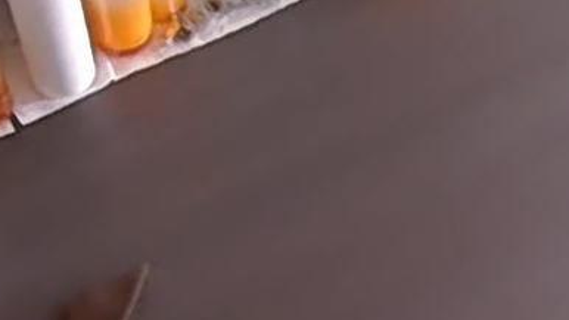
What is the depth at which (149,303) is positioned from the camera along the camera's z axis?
0.677 m

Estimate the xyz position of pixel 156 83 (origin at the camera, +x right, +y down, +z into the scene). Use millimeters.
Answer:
(-96, -58, 776)

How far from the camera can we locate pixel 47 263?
0.696 m

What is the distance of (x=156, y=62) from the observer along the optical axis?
79.4 centimetres

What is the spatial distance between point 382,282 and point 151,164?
0.599 feet

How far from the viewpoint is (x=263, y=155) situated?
72.5 centimetres

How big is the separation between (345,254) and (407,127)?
10.8cm

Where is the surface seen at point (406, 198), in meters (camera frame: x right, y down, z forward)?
(0.084, 0.026, 0.708)

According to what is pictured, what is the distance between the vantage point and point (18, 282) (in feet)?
2.261

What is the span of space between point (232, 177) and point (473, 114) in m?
0.183

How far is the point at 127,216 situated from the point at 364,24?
240mm

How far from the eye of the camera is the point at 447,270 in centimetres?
68.4

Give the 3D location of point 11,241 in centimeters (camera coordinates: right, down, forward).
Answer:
(-18.4, 5.4, 70.5)

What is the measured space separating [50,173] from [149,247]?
9.4 centimetres

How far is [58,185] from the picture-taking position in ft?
2.369

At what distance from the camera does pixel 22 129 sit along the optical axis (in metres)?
0.757

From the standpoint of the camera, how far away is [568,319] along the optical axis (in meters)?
0.666

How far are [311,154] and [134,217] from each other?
13.0 centimetres
